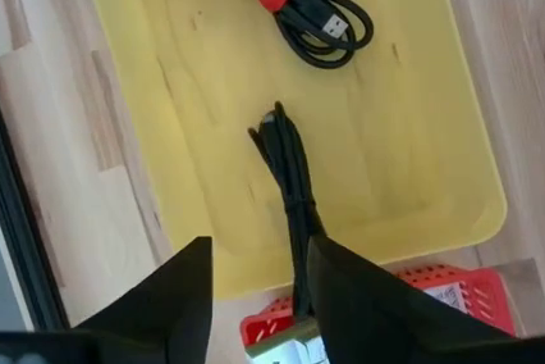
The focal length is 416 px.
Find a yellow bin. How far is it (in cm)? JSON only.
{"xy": [429, 141], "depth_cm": 27.8}
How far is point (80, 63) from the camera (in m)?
0.327
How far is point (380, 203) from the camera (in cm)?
28.9
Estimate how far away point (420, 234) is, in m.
0.256
